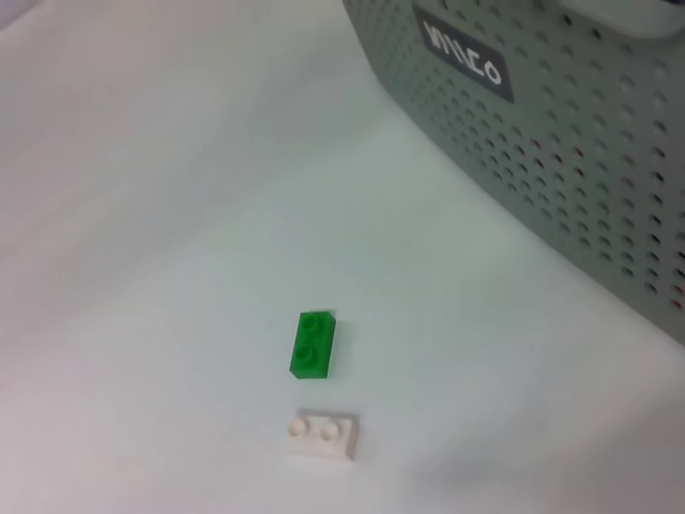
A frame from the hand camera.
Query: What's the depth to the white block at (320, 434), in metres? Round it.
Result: 0.28 m, roughly.
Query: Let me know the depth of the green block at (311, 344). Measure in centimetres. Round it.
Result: 31 cm or so.
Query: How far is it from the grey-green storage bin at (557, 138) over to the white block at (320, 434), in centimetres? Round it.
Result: Best guess: 15 cm.
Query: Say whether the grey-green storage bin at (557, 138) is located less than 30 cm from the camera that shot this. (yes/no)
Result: Yes.
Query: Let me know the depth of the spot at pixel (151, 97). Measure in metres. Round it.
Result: It's roughly 0.48 m from the lens.
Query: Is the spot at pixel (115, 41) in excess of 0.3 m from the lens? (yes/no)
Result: Yes.
